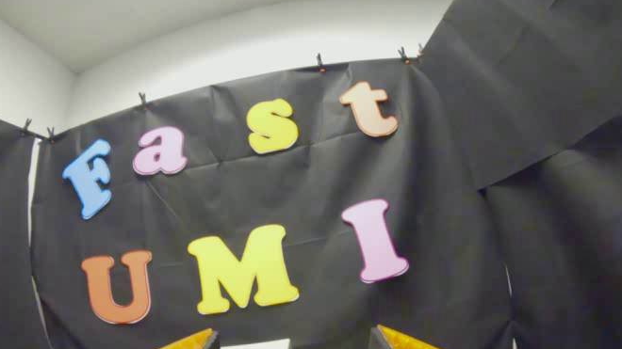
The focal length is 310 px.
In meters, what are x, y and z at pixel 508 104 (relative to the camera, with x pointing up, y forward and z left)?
(0.276, 0.786, -0.632)

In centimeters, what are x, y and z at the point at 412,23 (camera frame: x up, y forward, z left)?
(124.9, 181.4, -74.0)

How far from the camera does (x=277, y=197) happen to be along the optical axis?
1050 mm

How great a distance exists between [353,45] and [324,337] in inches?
67.98

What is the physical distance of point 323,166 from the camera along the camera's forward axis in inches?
42.54

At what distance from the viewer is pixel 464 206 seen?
0.961 m

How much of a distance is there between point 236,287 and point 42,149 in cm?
113.0

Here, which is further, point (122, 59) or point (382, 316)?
point (122, 59)

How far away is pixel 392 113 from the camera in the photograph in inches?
46.22

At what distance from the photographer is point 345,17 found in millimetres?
1846

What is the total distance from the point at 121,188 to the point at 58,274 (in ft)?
1.553

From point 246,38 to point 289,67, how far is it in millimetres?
673

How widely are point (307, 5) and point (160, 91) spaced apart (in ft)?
4.665

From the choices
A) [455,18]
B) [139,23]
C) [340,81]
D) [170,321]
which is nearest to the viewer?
[170,321]

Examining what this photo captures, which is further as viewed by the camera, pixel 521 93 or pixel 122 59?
pixel 122 59

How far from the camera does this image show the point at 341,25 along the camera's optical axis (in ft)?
5.864

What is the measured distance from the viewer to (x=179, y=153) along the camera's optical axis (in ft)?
3.592

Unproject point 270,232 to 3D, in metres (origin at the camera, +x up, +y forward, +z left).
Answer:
(-0.221, 0.987, 0.133)

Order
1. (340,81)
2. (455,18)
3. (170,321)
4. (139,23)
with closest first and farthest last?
(170,321)
(455,18)
(340,81)
(139,23)

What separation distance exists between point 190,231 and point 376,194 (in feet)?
2.185

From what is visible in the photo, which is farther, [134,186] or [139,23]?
[139,23]

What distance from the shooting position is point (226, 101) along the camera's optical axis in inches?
47.83

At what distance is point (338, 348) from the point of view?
787 mm
